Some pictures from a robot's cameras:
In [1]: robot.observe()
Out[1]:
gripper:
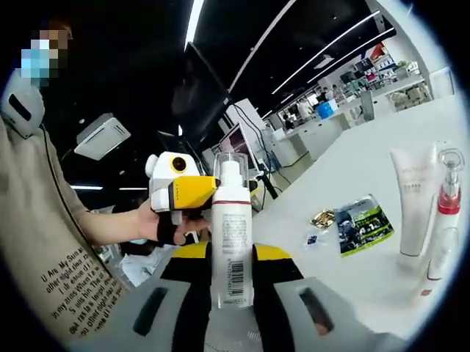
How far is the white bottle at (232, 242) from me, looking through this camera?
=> 0.09 meters
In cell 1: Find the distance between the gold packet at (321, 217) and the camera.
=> 0.35 meters
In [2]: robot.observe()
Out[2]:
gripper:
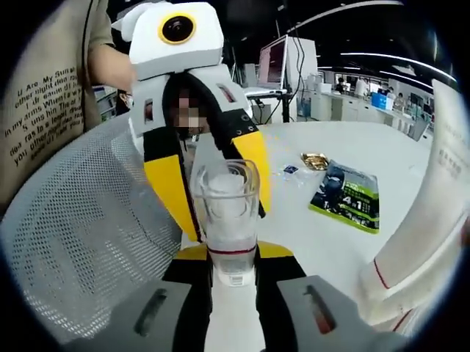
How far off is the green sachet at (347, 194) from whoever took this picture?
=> 0.20 meters
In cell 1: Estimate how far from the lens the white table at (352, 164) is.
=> 0.46 meters
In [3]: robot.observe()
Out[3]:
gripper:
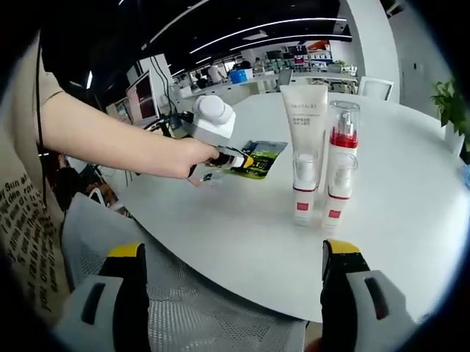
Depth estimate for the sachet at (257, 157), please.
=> 0.39 meters
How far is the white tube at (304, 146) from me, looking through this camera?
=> 0.19 meters
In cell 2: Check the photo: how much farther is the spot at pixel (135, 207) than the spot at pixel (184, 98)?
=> 0.06 meters
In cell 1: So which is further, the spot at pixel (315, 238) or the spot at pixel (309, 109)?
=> The spot at pixel (309, 109)
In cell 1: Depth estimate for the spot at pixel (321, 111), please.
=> 2.23 meters
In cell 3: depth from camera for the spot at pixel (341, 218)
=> 0.16 meters
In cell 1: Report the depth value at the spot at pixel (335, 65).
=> 3.09 meters
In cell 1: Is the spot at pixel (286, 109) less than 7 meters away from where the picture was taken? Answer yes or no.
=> Yes
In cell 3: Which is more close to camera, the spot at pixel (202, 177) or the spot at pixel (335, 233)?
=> The spot at pixel (335, 233)
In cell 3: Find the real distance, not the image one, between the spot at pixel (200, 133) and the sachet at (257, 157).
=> 0.20 meters
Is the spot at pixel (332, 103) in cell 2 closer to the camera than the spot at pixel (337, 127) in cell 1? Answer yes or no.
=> No
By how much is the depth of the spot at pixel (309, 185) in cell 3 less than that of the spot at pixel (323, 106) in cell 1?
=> 2.01 meters
